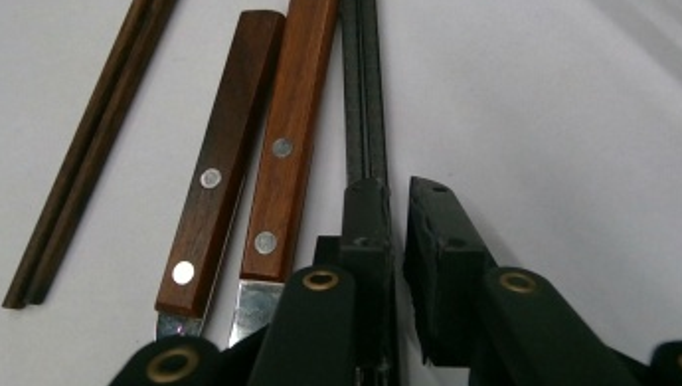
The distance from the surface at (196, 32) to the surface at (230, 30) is 13 mm.
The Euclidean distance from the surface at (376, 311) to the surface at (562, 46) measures 107 mm.
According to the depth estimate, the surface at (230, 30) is 150 mm from the camera.
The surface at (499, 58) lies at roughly 131 mm from the camera.
